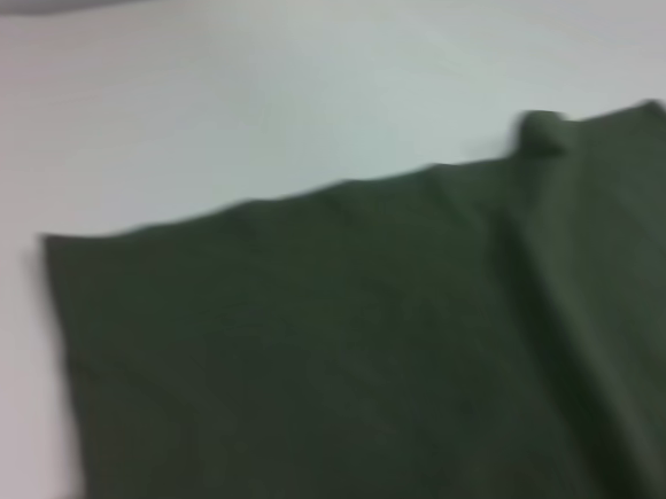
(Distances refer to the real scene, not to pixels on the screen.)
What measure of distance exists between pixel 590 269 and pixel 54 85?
1.504 ft

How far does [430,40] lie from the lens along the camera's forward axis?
681 mm

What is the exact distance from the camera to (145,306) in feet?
1.296

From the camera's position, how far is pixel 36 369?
0.360 m

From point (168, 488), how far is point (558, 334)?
0.218m

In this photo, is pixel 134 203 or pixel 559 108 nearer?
pixel 134 203

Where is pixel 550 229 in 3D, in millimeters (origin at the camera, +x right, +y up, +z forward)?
(136, 12, 444)

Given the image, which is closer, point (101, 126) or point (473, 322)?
point (473, 322)

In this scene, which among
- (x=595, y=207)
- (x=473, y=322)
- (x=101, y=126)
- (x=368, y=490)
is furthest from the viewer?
(x=101, y=126)

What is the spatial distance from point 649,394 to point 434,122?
283 millimetres

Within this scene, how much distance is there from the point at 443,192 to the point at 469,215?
29mm

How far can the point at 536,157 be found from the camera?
0.508 metres

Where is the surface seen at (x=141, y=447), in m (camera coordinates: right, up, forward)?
(-0.089, -0.093, 0.325)

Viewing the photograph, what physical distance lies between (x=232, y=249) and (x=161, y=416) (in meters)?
0.129

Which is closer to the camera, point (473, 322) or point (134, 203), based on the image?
point (473, 322)

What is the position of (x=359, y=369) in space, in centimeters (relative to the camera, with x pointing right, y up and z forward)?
(1.4, -6.3, 36.3)

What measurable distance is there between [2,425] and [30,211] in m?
0.176

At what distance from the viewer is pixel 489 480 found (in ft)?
1.037

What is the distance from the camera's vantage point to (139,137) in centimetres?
53.9

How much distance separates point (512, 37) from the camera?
0.687m

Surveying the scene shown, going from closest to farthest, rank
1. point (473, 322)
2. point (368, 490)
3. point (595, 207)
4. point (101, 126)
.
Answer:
point (368, 490)
point (473, 322)
point (595, 207)
point (101, 126)

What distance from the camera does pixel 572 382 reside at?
1.177 feet

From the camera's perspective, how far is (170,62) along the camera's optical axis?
0.639 metres
